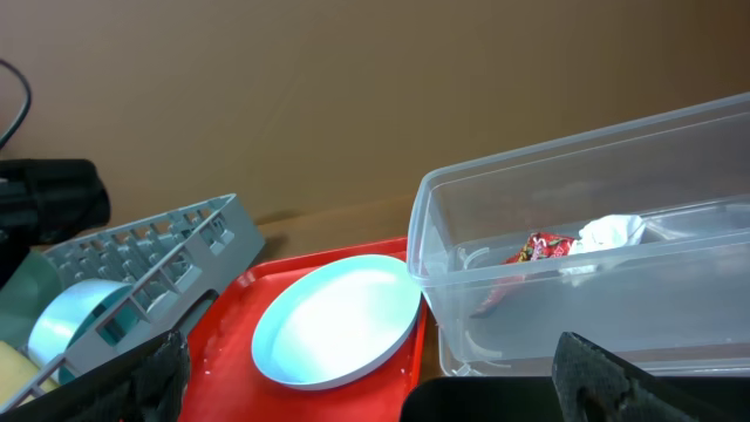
Tell me whether the plate at (336, 322) is left or right of the end effector.
left
how far in front of the tool tip is the plate at (336, 322), along the approach
9.5 inches
